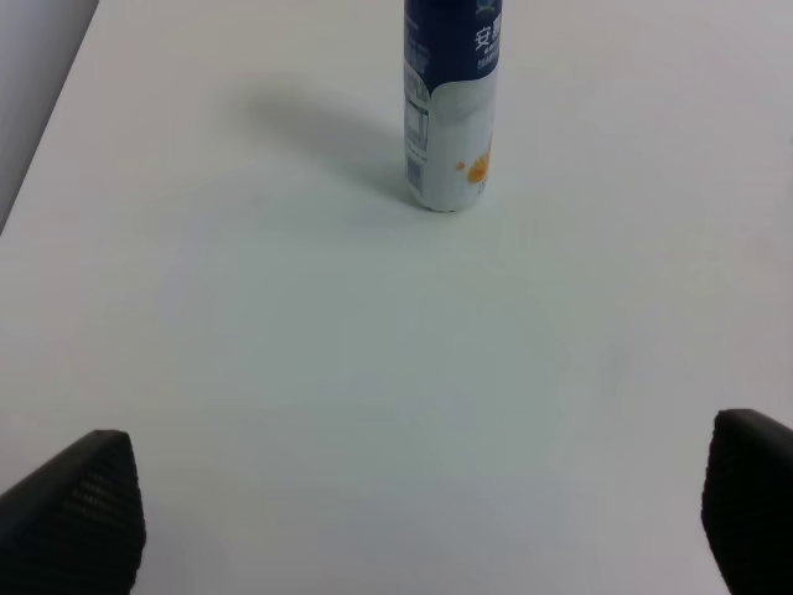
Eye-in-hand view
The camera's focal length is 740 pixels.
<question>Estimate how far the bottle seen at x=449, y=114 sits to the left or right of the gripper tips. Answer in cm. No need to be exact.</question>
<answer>right 2</answer>
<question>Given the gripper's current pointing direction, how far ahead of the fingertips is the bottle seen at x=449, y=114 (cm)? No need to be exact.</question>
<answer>25</answer>
